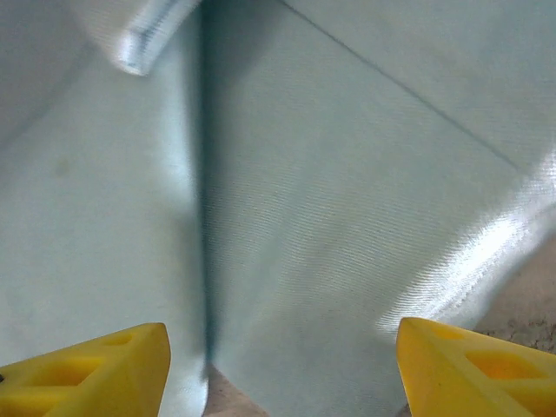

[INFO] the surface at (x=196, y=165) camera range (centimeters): 16.1
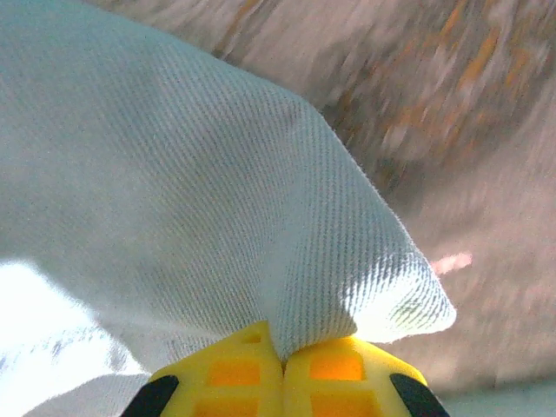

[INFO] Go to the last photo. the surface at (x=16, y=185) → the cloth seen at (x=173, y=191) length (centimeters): 5.2
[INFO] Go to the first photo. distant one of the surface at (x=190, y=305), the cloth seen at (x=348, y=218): surface at (x=190, y=305)
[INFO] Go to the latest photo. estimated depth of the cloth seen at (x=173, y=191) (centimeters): 10.1
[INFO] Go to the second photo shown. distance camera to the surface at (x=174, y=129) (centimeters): 9.6
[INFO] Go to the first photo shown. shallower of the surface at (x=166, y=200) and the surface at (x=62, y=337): surface at (x=166, y=200)
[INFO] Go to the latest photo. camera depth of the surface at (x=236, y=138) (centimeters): 9.7
